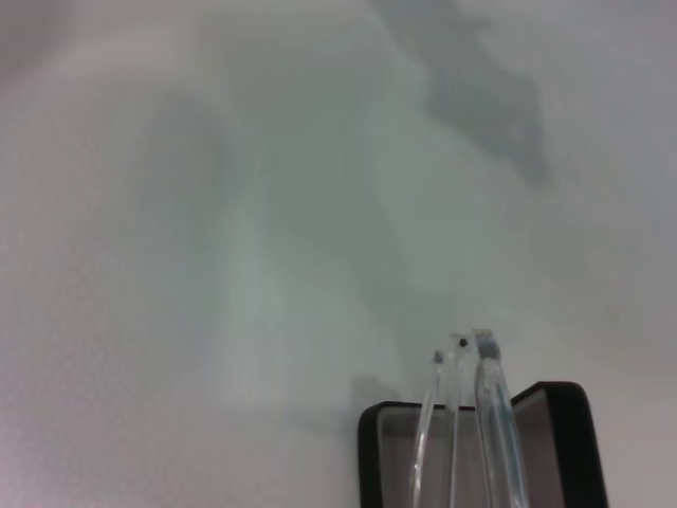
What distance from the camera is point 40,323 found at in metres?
0.230

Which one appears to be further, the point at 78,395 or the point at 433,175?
the point at 433,175

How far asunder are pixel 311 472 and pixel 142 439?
0.066 metres

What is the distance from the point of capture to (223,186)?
286 millimetres

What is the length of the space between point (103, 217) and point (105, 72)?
69 millimetres

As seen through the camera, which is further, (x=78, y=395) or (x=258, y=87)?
(x=258, y=87)

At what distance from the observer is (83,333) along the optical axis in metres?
0.235

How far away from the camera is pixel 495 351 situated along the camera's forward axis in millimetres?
320

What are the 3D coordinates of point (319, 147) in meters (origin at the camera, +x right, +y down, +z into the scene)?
(-0.013, -0.054, 0.320)

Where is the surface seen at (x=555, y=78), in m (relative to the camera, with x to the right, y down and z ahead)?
(0.144, -0.121, 0.443)

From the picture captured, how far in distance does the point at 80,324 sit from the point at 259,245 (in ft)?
0.264

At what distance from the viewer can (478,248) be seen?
34.3cm

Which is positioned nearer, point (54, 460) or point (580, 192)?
point (54, 460)

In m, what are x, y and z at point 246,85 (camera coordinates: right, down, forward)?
(-0.048, -0.084, 0.315)

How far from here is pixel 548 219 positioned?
378 mm

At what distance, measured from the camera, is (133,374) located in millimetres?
237

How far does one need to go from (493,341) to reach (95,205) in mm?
196

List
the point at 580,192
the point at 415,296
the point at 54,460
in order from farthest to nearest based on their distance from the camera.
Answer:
the point at 580,192
the point at 415,296
the point at 54,460

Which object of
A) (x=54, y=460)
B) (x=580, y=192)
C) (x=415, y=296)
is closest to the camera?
(x=54, y=460)

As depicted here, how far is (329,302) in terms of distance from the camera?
0.940ft

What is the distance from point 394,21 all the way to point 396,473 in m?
0.264

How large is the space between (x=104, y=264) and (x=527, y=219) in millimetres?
233

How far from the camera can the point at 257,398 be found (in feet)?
0.837
